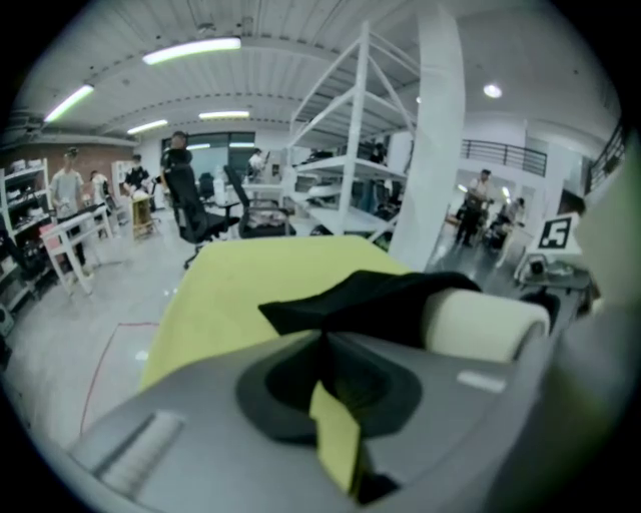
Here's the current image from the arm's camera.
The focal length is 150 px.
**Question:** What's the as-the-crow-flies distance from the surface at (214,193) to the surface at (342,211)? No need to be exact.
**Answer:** 5.21 metres

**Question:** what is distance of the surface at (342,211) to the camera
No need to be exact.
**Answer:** 0.85 metres

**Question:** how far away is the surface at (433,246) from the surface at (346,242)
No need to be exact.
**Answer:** 0.81 metres

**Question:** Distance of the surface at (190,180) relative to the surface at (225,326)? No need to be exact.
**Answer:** 1.28 metres

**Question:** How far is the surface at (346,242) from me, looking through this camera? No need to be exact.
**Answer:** 0.57 metres

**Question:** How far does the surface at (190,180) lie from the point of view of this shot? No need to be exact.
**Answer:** 0.87 metres

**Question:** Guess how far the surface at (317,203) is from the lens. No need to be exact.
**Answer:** 1.37 metres

